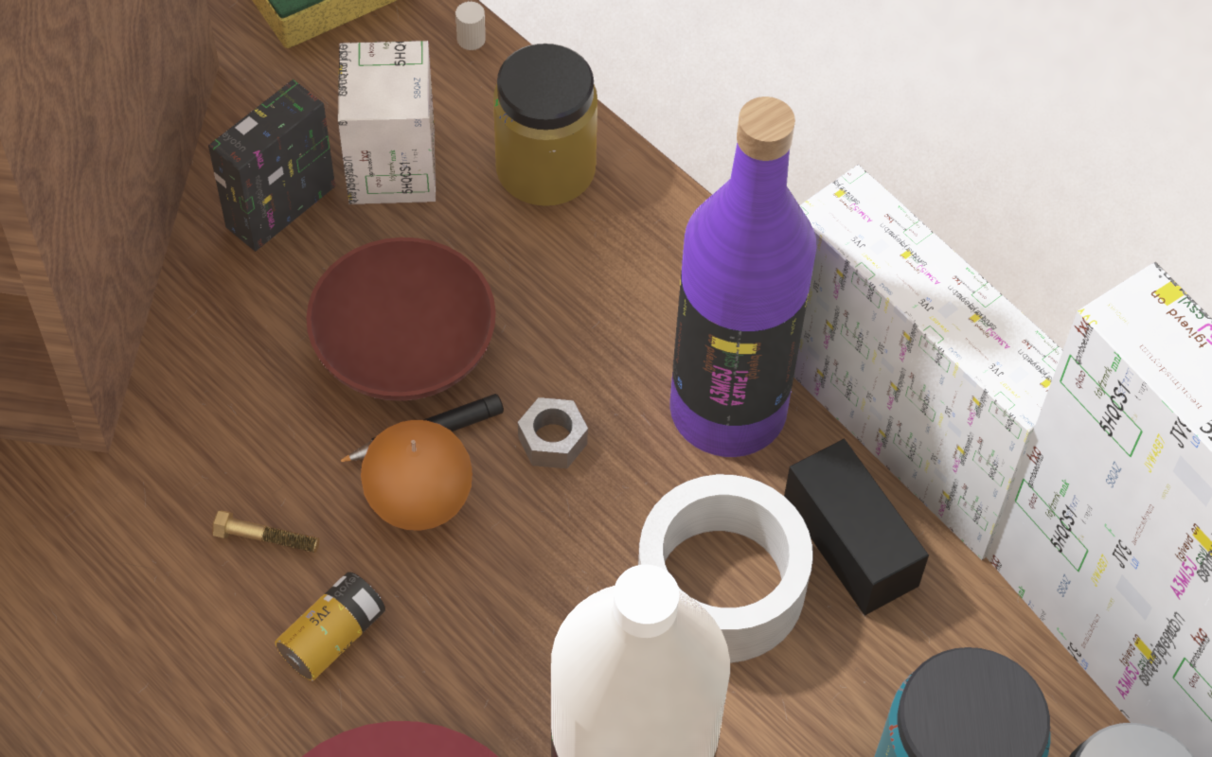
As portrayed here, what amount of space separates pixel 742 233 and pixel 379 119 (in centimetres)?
31.1

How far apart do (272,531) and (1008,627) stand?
0.455m

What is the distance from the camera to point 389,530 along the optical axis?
1.400 meters

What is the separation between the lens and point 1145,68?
2.443 meters

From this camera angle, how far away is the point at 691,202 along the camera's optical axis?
1534 millimetres

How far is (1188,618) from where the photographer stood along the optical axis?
47.99 inches

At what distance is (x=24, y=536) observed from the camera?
1393 millimetres

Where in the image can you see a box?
(386, 122)

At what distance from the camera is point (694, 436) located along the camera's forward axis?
1426 mm

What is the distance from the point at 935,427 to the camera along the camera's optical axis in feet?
4.412

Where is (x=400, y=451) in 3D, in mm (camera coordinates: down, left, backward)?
(44, 124, -1358)

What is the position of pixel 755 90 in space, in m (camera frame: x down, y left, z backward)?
(-0.310, -0.160, -2.416)

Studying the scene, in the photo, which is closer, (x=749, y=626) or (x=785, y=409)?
(x=749, y=626)

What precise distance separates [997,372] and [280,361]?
1.545 ft

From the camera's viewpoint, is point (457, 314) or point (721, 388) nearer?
point (721, 388)

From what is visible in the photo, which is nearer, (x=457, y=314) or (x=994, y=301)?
(x=994, y=301)

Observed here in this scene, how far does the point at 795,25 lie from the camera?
8.084ft

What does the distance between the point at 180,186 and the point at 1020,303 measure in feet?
3.415
